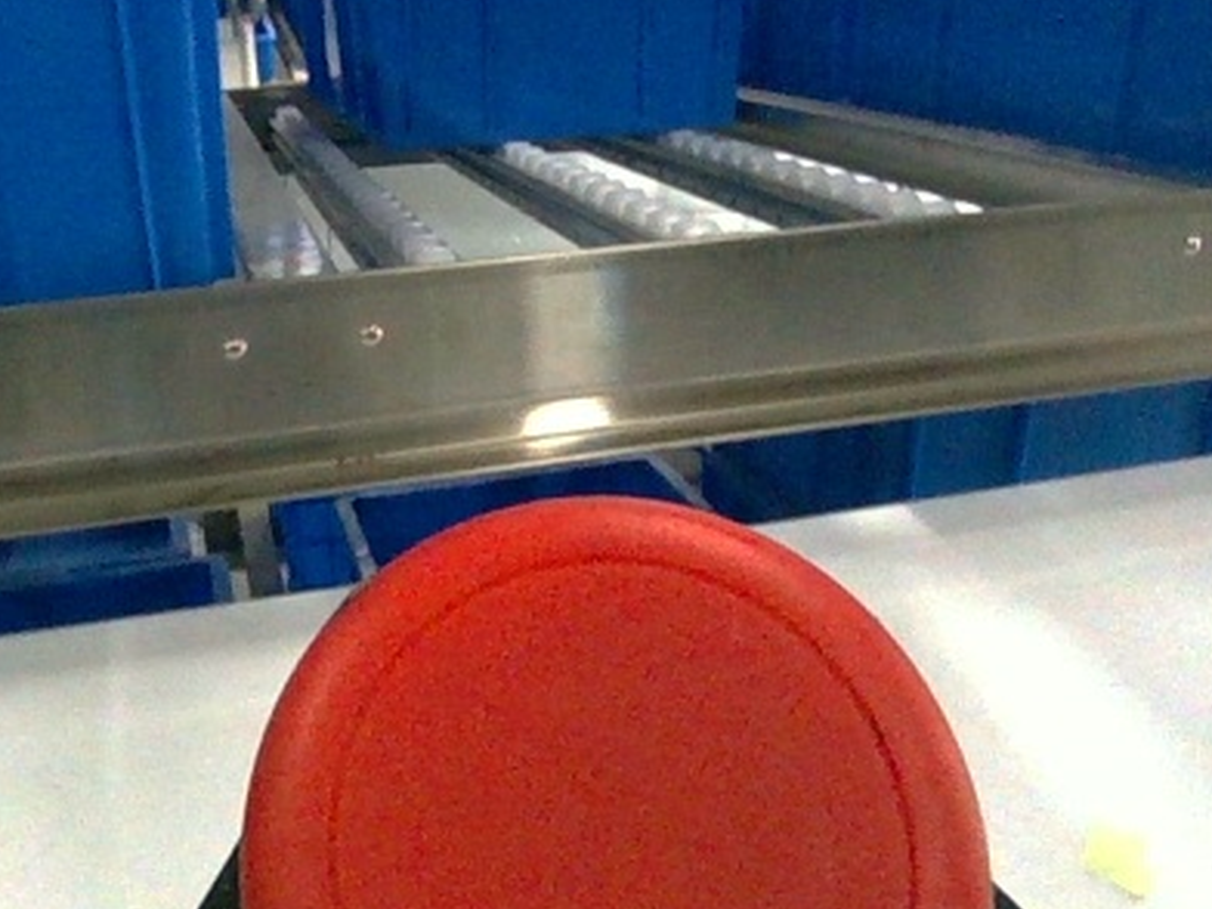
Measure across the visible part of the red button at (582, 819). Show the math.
Physical span ~ 3.9 cm
Endpoints: (245, 819), (981, 819)
Span in the image = 981 - 245 = 736 px
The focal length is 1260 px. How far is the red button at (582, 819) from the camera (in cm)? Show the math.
Distance from the camera = focal length * physical span / span in the image = 1260 * 3.9 / 736 = 6.7 cm
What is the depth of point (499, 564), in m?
0.069
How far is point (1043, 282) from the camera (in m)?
0.603
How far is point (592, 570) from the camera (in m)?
0.069
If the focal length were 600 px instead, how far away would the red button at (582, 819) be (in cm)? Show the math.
Distance from the camera = focal length * physical span / span in the image = 600 * 3.9 / 736 = 3.2 cm
